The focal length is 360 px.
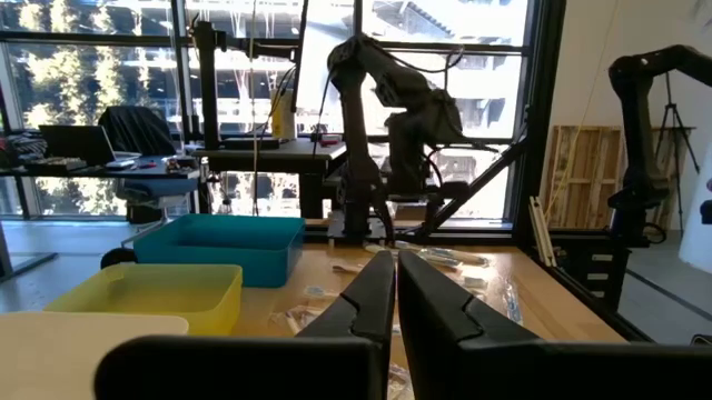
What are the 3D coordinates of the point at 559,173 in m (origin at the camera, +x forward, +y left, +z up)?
(3.262, -1.820, 0.271)

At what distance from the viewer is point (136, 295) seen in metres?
0.502

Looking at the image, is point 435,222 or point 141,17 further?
point 141,17

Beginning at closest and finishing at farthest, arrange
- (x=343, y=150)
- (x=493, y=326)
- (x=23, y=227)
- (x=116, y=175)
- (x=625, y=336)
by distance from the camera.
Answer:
1. (x=493, y=326)
2. (x=625, y=336)
3. (x=343, y=150)
4. (x=116, y=175)
5. (x=23, y=227)

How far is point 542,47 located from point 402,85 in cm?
32.3

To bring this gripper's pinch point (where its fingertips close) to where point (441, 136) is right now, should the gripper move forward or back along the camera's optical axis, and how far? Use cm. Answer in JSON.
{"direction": "forward", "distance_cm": 41.7}

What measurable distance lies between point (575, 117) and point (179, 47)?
10.931ft

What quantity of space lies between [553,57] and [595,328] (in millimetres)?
490

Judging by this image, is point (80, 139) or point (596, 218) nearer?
point (80, 139)

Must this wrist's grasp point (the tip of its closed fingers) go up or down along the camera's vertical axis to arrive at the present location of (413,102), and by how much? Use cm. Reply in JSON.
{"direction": "up", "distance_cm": 17.2}

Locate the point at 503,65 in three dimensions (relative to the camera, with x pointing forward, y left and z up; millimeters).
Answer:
(2999, -1208, 1163)

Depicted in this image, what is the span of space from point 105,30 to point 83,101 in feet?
2.000

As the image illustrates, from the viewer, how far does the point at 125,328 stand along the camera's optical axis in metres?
0.347

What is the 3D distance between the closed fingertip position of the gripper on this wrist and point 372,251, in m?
0.634

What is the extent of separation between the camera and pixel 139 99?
9.797 feet

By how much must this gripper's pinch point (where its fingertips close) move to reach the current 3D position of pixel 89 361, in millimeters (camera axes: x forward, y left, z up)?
(240, 275, -136)

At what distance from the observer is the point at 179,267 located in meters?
0.505

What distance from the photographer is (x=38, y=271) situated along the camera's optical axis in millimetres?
2399

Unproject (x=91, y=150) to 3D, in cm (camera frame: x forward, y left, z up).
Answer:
(215.2, 161.5, 32.1)

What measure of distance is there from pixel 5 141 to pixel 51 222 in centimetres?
178.1

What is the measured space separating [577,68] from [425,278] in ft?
11.501

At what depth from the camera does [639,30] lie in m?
2.809

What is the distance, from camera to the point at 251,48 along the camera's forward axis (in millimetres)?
1291

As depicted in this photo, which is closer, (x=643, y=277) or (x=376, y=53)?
(x=376, y=53)

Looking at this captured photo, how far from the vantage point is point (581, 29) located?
2.821m

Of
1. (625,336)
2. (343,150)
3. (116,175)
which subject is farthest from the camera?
(116,175)

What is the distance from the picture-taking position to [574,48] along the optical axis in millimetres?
2857
